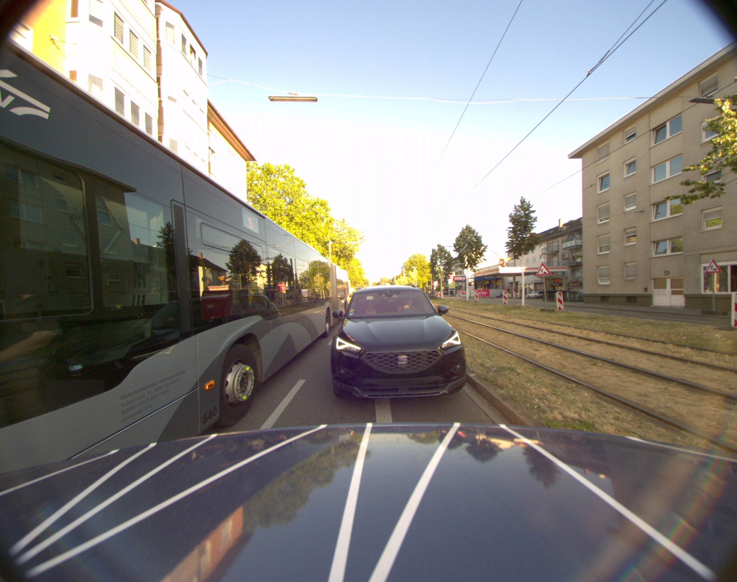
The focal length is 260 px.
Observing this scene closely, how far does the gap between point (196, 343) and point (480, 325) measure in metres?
11.3

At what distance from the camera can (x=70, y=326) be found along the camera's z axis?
1423 mm

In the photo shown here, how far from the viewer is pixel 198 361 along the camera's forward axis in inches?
95.1

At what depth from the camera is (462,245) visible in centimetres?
2630

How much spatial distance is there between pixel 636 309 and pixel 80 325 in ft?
87.7

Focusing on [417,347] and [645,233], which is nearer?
[417,347]

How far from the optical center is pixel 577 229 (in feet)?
143

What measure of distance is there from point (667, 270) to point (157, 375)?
27.4 m

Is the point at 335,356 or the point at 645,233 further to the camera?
the point at 645,233

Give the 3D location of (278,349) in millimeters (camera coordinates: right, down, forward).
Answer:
(-1569, 959, 4451)

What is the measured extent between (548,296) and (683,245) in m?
13.9

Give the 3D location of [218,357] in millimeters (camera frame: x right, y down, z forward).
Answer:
(-1588, 666, 2709)

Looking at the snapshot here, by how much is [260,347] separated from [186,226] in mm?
1940

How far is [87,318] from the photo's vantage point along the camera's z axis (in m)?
1.70

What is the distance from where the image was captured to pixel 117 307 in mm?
1813

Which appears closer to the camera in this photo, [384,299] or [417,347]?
[417,347]

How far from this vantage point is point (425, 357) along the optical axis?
10.0ft

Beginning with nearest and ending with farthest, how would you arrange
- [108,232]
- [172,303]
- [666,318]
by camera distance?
[108,232] → [172,303] → [666,318]

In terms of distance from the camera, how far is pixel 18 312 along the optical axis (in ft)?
4.88

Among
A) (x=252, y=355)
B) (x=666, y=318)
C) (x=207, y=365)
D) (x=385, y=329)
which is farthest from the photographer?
(x=666, y=318)

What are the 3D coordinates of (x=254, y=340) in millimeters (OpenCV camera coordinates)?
(-1573, 636, 3521)

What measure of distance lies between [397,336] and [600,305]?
26216 mm

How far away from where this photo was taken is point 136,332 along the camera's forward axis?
1832 millimetres
